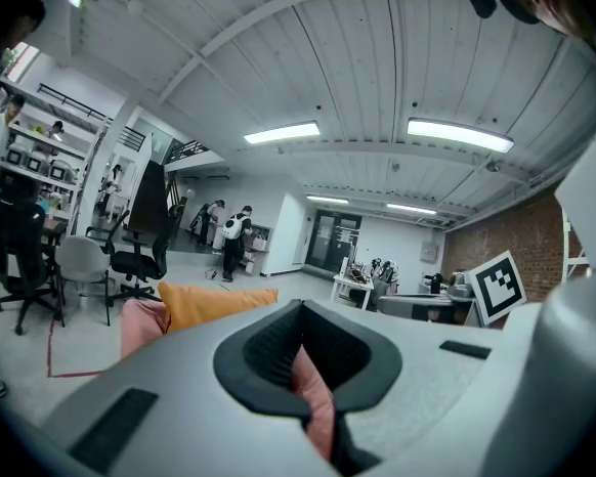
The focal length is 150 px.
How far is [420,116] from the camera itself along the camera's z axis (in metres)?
1.188

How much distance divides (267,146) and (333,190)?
2.252 metres

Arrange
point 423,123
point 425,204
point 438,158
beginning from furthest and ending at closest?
point 425,204 > point 438,158 > point 423,123

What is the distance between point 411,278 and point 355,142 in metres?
4.750

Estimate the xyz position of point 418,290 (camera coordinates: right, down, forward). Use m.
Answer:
(4.031, 1.811, 4.310)

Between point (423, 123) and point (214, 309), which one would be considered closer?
point (214, 309)

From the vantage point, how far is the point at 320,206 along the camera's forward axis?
567.1 centimetres

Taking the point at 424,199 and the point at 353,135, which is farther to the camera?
the point at 424,199

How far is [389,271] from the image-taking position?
2277mm

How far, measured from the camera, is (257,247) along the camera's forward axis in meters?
3.894

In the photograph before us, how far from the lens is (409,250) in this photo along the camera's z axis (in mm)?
4557

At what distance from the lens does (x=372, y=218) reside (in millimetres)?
5080

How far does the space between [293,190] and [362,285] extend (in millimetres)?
3264

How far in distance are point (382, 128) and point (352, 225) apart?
401.3 cm

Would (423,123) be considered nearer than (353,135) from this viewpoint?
Yes

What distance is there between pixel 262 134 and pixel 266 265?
3.098 meters

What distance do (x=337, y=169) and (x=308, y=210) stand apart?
2.471 meters

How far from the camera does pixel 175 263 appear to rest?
9.195 ft

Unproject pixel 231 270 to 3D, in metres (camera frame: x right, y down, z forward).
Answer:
(-1.398, 0.696, 3.123)

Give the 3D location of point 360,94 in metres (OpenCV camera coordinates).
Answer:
(0.700, -1.596, 1.231)

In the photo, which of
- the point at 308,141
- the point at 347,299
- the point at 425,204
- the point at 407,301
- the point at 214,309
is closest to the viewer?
the point at 407,301

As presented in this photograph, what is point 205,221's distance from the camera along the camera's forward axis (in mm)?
4274

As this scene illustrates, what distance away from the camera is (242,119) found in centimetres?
208.0
